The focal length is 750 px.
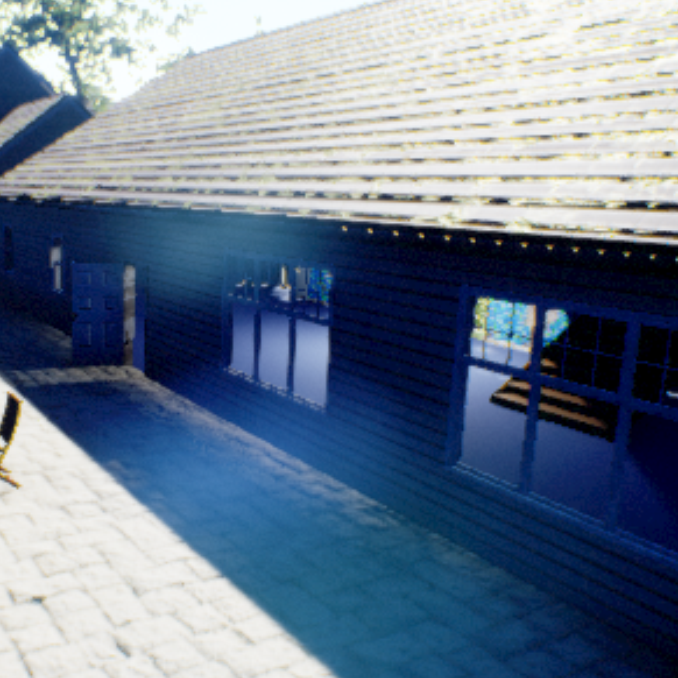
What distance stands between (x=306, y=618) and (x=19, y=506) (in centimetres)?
388

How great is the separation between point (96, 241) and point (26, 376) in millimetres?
3784

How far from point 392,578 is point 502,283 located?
317cm

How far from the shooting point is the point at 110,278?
49.8ft

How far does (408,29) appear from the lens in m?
13.7

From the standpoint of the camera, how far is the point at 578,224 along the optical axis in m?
6.96

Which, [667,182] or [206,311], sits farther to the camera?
[206,311]

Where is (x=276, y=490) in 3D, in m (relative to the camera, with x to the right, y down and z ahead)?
(-0.85, 1.95, 9.61)

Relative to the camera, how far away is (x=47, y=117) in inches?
1216

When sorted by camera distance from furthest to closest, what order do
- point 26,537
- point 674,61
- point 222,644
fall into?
point 674,61, point 26,537, point 222,644

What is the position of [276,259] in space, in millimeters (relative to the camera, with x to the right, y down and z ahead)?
(-966, -1158, 10865)

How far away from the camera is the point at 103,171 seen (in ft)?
56.6

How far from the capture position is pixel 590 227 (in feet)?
22.5

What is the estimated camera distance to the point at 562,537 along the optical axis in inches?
295

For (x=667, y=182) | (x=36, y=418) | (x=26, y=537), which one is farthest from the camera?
(x=36, y=418)

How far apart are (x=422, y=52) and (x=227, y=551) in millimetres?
8608

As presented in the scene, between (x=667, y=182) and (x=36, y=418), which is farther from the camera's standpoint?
(x=36, y=418)

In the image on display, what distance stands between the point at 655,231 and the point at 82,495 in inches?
268

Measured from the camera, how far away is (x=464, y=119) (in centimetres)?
971

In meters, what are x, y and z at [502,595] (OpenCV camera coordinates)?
(1.52, 2.49, 7.57)

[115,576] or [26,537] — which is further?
[26,537]

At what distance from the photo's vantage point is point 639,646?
6945 millimetres

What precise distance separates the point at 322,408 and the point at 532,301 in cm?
371
